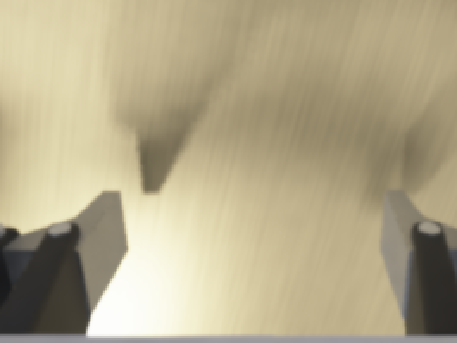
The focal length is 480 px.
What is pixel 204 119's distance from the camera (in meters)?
0.136

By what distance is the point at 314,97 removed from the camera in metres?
0.130

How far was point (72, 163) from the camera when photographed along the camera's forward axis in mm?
147

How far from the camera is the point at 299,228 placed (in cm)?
14.7

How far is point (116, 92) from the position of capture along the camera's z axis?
0.447 feet

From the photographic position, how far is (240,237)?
15.1 cm

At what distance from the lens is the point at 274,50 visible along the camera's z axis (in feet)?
0.413

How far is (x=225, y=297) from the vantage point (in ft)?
0.529
